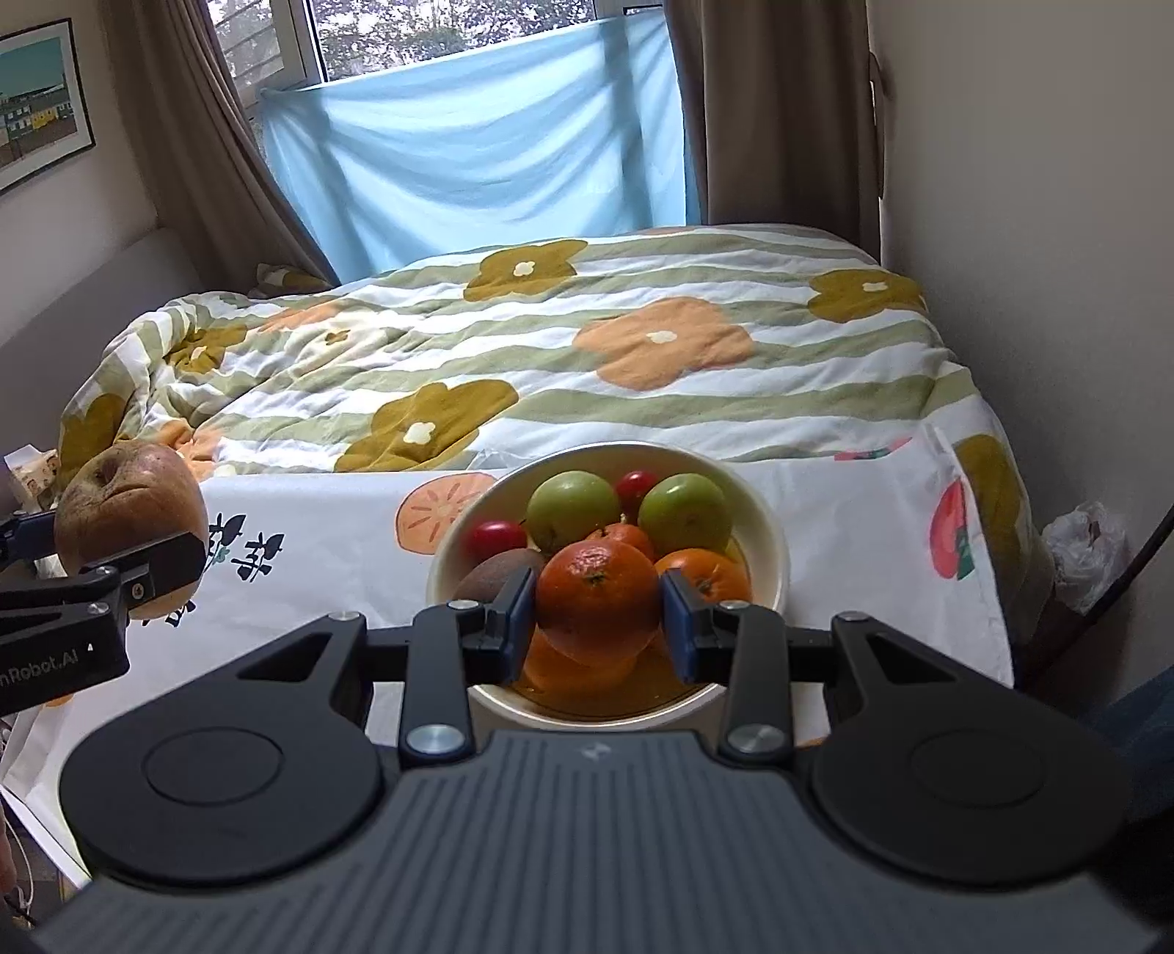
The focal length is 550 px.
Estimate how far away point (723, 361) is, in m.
0.824
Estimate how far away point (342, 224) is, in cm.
156.6
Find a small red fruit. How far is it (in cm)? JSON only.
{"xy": [491, 538], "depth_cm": 33.0}
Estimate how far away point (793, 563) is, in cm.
31.4
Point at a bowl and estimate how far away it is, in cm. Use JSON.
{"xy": [760, 541], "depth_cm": 30.1}
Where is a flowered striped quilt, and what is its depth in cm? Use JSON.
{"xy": [731, 343], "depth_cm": 85.5}
